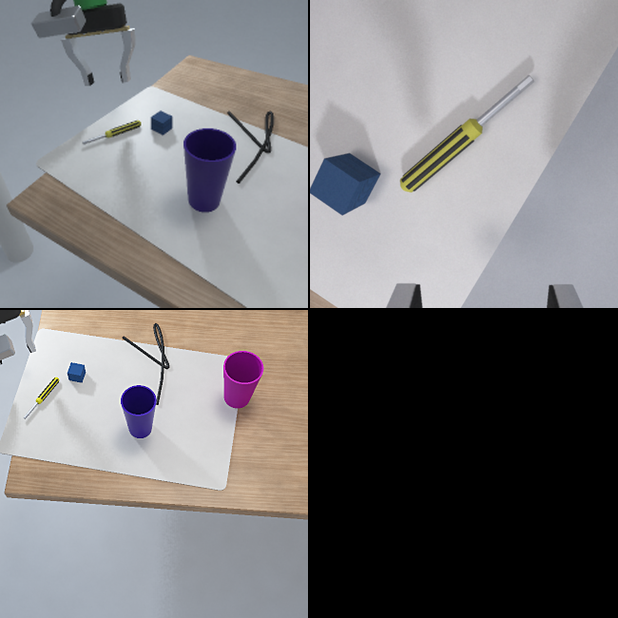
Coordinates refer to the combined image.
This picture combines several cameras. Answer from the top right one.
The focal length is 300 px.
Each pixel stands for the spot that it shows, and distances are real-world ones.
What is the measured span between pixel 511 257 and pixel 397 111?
781 mm

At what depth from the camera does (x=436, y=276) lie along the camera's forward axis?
0.720ft

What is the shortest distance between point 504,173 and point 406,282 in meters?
0.114

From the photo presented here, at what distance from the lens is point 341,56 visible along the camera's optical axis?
0.213m

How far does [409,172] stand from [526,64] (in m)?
0.103

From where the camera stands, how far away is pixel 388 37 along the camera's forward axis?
20.3 cm

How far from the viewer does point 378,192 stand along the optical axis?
0.726ft

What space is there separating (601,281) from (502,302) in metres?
0.301

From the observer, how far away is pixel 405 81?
204mm

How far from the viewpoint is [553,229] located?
2.772 feet

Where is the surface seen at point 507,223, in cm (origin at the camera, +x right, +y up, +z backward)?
(3.0, -4.8, -20.1)

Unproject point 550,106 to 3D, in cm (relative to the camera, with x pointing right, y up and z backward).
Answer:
(5.4, 3.0, -18.4)

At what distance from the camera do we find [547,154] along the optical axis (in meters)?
0.188

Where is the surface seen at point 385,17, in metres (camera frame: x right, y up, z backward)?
(-0.052, 0.092, -0.202)

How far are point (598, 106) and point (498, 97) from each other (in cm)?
67.6

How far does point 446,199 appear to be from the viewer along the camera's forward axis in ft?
0.686

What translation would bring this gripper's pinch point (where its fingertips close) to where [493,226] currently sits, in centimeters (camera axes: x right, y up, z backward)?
(1.1, 2.1, -6.0)

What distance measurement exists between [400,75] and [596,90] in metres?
0.696

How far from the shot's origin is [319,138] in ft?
0.744
